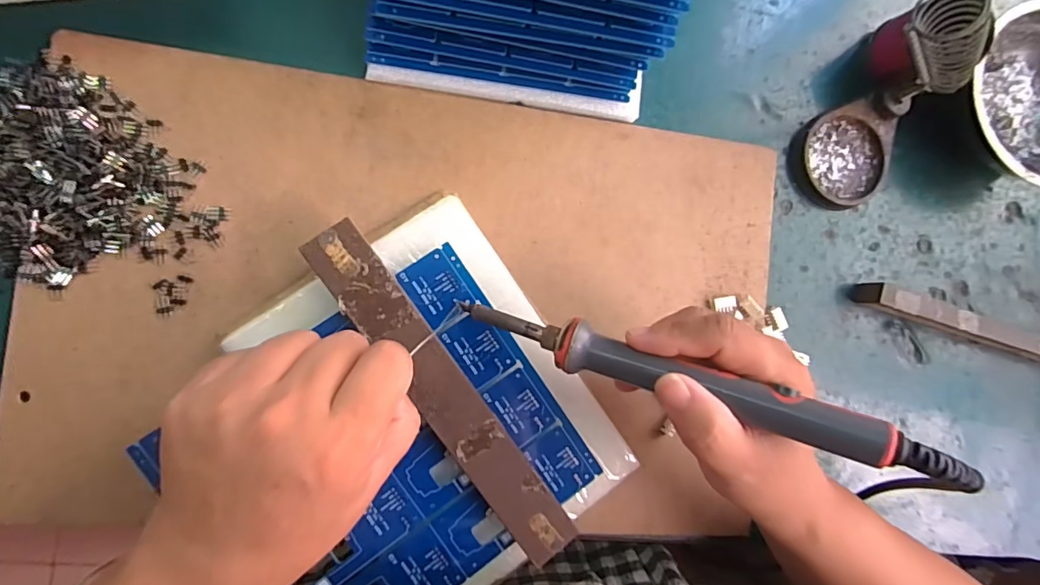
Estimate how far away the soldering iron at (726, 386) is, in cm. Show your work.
Edges: (460, 308), (982, 476)
Real span parallel to the image plane: about 24.9 cm
Apparent span = sqrt((982 - 460)^2 + (476 - 308)^2) = 548 px
Focal length: about 480 px
Distance from the camera = focal length * real span / apparent span = 480 * 24.9 / 548 = 21.8 cm
